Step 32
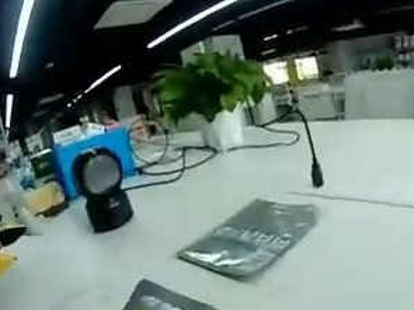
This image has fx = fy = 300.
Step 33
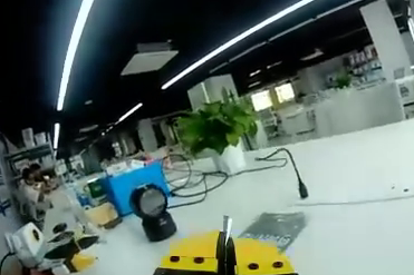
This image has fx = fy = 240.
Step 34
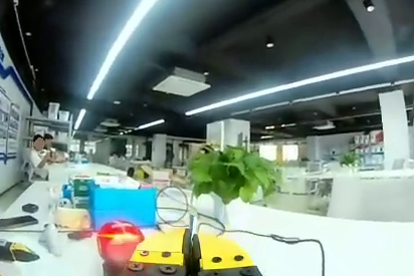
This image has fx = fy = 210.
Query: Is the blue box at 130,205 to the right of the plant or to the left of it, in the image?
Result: Left
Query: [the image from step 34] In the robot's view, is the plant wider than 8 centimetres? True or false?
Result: True
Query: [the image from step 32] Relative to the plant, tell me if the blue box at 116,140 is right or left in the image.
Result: Left
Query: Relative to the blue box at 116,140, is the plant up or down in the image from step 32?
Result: Up
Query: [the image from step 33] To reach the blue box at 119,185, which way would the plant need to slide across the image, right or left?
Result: Left
